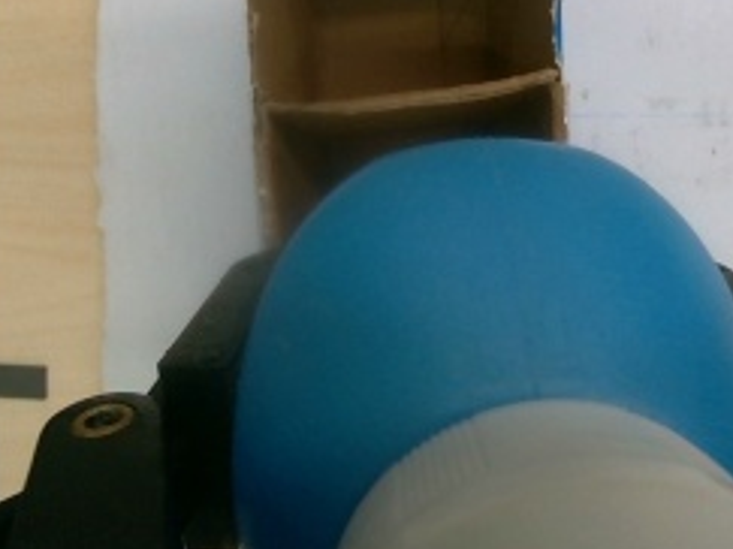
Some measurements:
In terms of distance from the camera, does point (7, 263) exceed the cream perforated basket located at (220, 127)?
Not visible
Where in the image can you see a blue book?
No blue book visible
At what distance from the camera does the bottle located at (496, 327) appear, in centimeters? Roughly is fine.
~7 cm
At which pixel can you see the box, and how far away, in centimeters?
(405, 55), 36 cm
